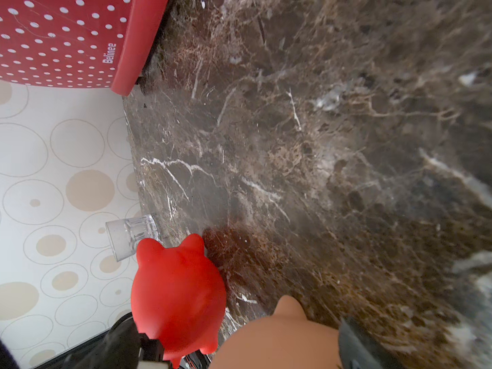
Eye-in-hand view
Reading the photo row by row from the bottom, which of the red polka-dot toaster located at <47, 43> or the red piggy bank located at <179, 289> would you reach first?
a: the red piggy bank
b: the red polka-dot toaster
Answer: a: the red piggy bank
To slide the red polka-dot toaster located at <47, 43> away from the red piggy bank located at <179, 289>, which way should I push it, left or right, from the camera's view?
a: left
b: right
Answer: a: left
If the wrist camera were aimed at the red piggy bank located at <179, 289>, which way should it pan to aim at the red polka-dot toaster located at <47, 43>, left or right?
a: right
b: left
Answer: b: left
